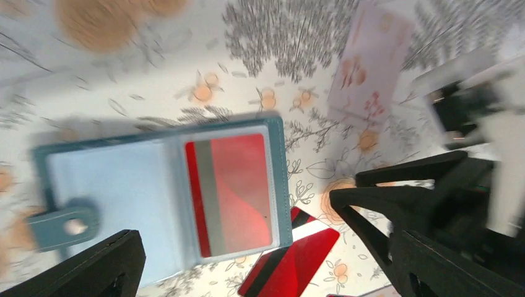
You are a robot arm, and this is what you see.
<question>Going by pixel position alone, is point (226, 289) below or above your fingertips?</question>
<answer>Below.</answer>
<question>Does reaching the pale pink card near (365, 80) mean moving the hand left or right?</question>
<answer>Right.</answer>
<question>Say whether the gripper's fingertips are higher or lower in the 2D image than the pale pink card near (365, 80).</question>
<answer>Lower.</answer>
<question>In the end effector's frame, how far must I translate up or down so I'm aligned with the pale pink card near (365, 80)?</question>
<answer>1.2 inches up.</answer>
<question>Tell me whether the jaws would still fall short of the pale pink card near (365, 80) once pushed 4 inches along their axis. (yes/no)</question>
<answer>Yes.</answer>
